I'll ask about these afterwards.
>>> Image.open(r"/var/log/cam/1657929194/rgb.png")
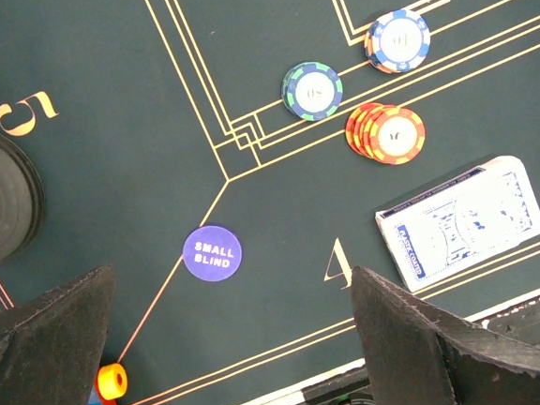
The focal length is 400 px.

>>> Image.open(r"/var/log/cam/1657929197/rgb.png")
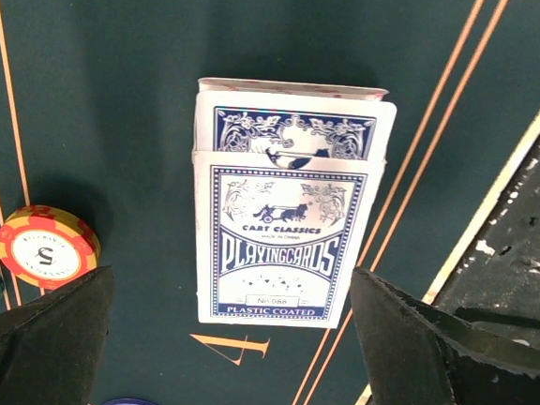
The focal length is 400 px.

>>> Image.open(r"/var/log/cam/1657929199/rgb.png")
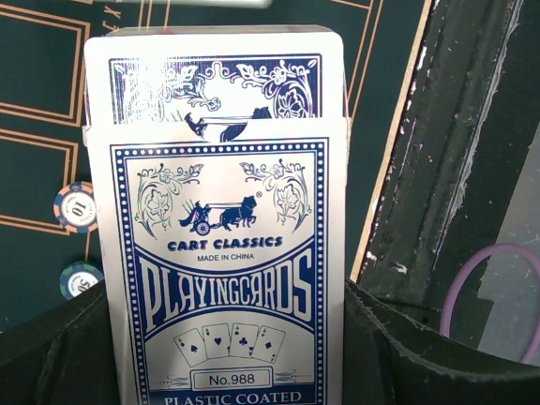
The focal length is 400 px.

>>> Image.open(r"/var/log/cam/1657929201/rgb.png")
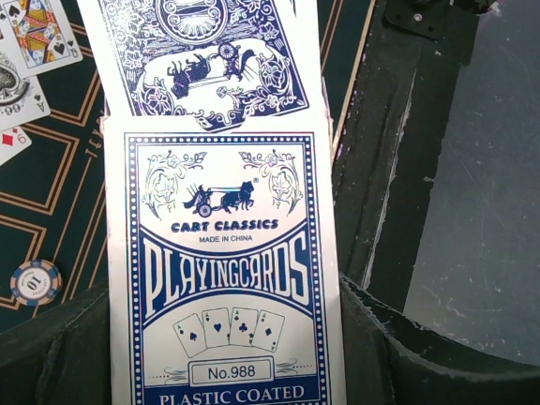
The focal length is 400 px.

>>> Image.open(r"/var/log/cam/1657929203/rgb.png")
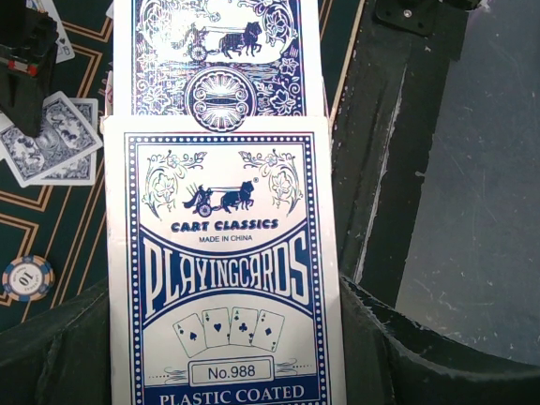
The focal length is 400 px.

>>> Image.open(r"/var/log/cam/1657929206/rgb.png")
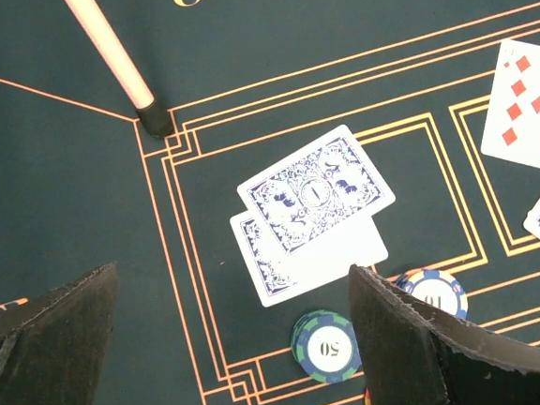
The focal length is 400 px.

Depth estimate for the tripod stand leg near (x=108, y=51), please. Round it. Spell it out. Twenty-three centimetres
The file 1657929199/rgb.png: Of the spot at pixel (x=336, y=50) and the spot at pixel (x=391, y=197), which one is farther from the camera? The spot at pixel (x=391, y=197)
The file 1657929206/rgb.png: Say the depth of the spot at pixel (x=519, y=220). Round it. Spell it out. Twenty-seven centimetres
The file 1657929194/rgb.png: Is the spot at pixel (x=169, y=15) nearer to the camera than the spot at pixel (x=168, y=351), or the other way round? The spot at pixel (x=169, y=15)
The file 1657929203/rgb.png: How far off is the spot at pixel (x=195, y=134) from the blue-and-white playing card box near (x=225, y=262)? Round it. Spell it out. Four centimetres
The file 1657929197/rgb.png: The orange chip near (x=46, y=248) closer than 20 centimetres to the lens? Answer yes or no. Yes
